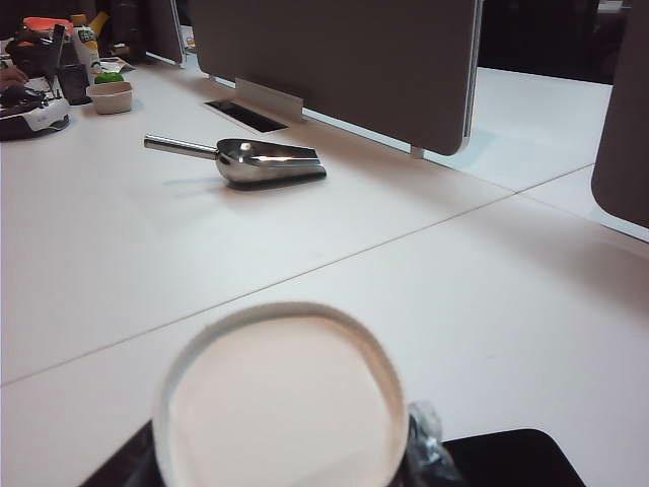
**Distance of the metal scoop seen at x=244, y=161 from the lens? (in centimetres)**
around 65.9cm

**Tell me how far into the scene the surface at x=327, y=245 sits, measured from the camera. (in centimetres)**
around 52.7cm

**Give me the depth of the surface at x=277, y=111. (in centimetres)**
around 108.0cm

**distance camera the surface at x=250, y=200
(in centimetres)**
around 64.9cm

